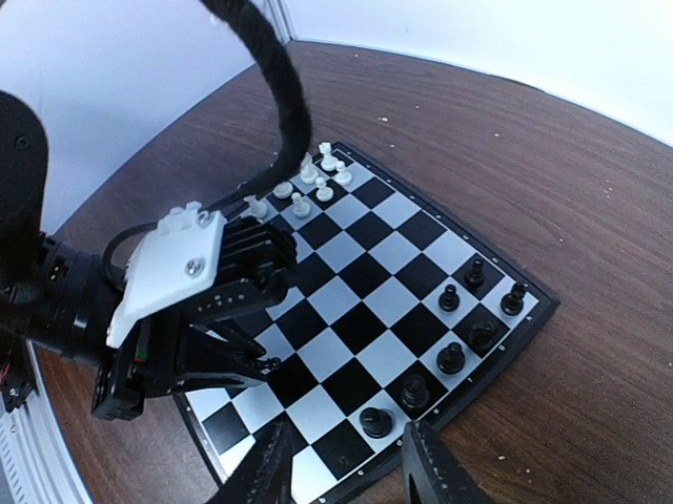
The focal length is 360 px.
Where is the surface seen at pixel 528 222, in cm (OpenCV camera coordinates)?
(17.1, -2.5, 29.7)

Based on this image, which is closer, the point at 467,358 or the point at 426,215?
the point at 467,358

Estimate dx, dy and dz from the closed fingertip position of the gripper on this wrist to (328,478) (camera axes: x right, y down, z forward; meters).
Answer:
(-0.010, 0.094, 0.107)

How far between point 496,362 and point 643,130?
0.403 meters

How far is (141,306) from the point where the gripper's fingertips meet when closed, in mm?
93

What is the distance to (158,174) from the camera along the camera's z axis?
0.471m

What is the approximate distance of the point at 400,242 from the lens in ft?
0.966

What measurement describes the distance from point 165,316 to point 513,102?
45.4 centimetres

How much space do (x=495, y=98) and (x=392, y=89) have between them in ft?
0.470

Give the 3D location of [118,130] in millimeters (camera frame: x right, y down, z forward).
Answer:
(-396, -211, 524)

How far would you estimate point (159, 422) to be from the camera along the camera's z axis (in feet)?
0.844

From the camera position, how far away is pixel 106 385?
0.468 feet

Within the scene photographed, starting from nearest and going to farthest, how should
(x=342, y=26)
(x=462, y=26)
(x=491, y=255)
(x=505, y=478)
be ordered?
(x=505, y=478) < (x=491, y=255) < (x=462, y=26) < (x=342, y=26)

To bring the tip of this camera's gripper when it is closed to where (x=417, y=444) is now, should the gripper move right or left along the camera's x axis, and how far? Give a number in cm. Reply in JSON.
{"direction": "right", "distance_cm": 1.8}

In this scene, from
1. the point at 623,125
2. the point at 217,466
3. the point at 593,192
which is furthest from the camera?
the point at 623,125

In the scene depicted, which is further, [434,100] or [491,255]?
[434,100]

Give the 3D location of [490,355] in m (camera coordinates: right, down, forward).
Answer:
(0.102, 0.073, 0.224)

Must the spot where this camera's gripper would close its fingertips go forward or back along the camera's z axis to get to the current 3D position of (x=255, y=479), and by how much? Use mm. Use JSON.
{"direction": "back", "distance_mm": 29}

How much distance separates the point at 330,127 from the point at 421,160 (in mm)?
134

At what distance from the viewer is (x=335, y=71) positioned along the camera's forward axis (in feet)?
1.740

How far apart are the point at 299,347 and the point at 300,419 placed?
5.5 centimetres

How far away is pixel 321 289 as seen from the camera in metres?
0.283

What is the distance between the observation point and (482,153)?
35.7cm

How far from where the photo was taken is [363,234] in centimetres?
30.6

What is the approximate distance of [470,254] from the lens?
27.3 cm

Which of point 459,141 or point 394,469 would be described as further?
point 459,141

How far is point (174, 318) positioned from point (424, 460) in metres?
0.140
